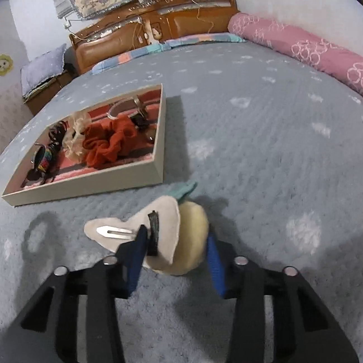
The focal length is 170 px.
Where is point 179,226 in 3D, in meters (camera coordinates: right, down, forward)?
(-0.001, 0.029, 0.107)

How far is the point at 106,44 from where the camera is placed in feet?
3.872

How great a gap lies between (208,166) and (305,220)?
0.372 feet

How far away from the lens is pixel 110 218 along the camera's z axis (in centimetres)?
15.3

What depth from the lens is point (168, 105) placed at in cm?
30.6

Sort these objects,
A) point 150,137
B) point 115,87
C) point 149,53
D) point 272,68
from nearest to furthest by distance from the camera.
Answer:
point 150,137 → point 272,68 → point 115,87 → point 149,53

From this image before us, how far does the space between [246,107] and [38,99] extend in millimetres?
2099

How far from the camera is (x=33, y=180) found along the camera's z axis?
220 millimetres

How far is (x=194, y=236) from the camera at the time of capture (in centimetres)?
10.4

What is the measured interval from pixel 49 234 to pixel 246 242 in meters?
0.223

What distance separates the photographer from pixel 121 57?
1.052 metres

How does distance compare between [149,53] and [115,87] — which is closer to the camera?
[115,87]

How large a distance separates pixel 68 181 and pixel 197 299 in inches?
7.04

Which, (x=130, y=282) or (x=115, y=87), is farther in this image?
(x=115, y=87)

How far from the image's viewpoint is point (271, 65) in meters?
0.413

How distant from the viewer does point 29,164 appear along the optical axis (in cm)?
27.6

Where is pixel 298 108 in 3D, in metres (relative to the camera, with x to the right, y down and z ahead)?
(0.202, -0.124, 0.225)
